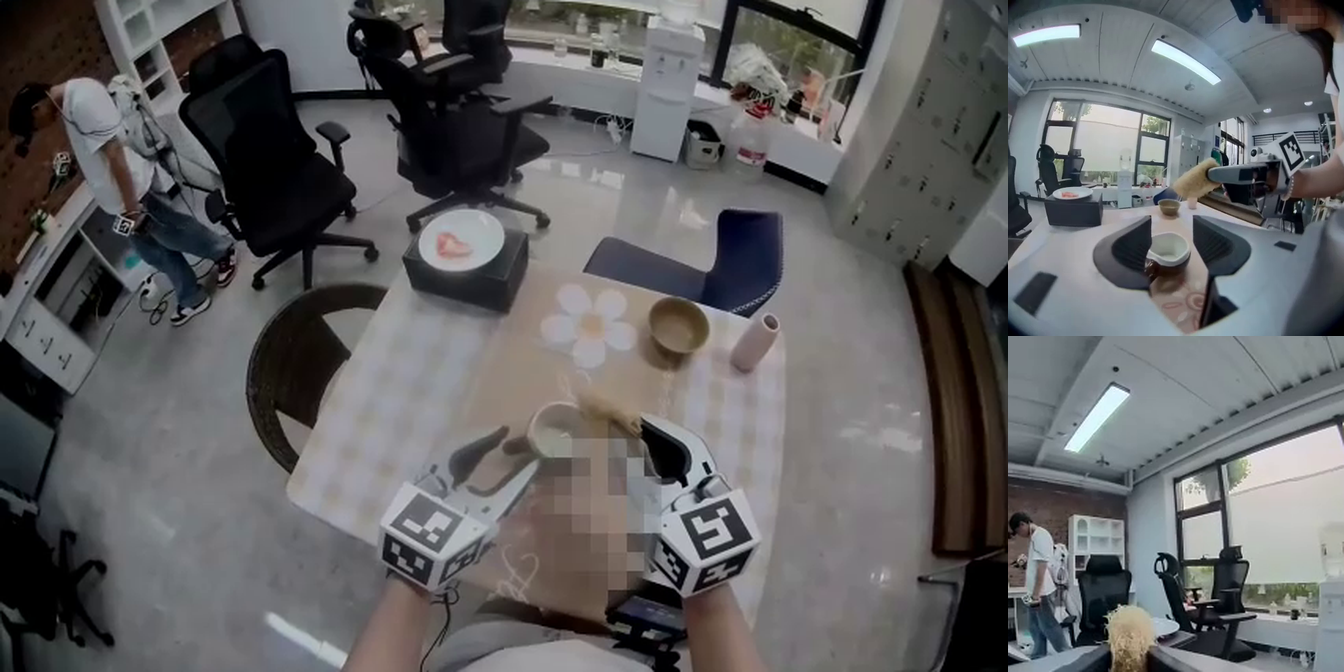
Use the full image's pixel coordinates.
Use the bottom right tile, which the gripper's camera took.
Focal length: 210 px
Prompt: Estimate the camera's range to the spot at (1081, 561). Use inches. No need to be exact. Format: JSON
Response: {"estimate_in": 116}

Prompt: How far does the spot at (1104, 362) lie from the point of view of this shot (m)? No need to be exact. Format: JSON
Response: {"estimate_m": 1.69}

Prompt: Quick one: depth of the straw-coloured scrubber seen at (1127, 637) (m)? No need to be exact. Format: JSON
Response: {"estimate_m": 0.08}

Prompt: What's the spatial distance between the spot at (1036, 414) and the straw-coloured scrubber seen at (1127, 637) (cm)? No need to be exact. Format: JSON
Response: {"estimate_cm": 277}

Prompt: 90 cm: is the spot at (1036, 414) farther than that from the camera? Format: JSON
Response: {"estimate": true}

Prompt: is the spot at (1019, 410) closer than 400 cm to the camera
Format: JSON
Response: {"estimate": true}

